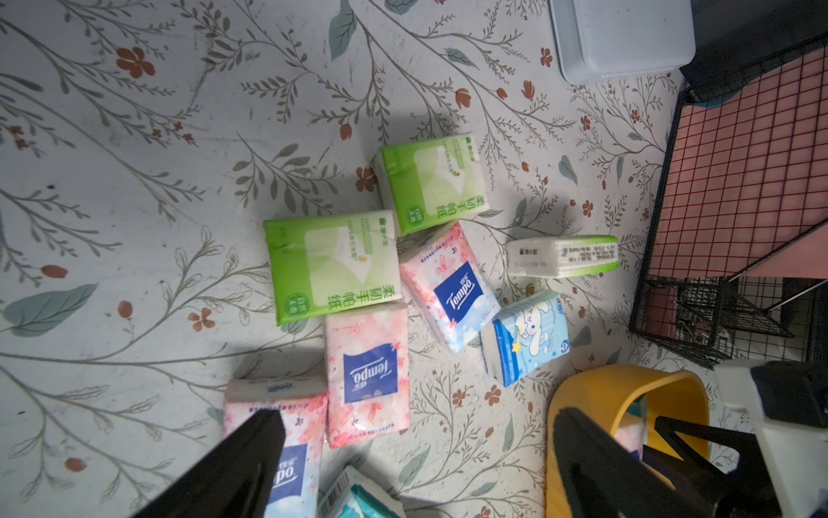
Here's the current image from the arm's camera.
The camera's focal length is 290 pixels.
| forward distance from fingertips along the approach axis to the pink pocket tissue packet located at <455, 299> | 10.3 centimetres |
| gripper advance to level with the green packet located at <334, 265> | 8.2 centimetres |
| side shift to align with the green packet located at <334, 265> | left 4.4 centimetres |
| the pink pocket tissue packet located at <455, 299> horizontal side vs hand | right |
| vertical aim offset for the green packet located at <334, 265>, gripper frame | up 1.1 centimetres |
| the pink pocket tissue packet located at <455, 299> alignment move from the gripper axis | right 2.9 centimetres; down 2.5 centimetres |
